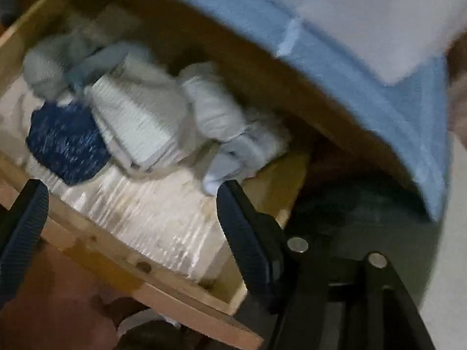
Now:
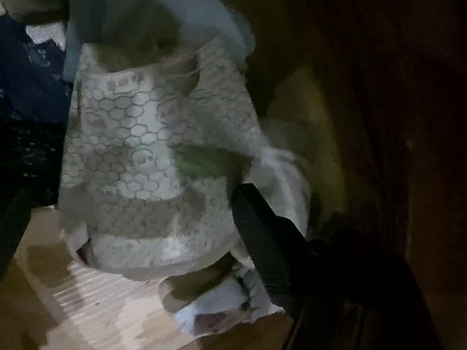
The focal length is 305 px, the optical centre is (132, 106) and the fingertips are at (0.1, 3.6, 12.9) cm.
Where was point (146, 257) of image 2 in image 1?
[158, 149]
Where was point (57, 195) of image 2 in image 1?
[106, 149]
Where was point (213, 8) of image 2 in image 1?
[124, 47]
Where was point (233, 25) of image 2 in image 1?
[135, 47]
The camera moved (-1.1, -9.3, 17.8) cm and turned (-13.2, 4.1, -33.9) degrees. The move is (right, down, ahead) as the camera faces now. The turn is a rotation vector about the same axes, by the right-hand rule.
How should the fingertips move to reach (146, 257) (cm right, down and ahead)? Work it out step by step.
Same point in image 1: (158, 149)
Lens distortion: too large to triangulate
Depth ~ 12.3 cm
Right of the camera ~ 0.6 cm
Down from the camera ~ 6.7 cm
From the fingertips = (right, down, depth) - fingertips = (0.6, 6.7, 12.3) - (0.1, 3.6, 12.9) = (0.5, 3.1, -0.6) cm
Between the fingers? no
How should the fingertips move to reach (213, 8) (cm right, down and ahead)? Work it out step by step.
Same point in image 1: (124, 47)
Lens distortion: small
With the camera's turn undone = (124, 47) rotated by (13.2, -4.1, 33.9) degrees = (160, -27)
Parallax in x = 160 - 213 = -53 px
Pixels from centre = 160 - 132 = 28 px
Depth = (focal length * move right - pixels from centre * move ahead) / parallax = (305 * (-1.1) - 28 * 17.8) / (-53) = (-335.5 - 498.4) / (-53) = -833.9 / (-53) = 15.7 cm
Right of the camera ~ 4.5 cm
Down from the camera ~ -5.4 cm
From the fingertips = (right, down, depth) - fingertips = (4.5, -5.4, 15.7) - (0.1, 3.6, 12.9) = (4.4, -9.0, 2.8) cm
Between the fingers? no
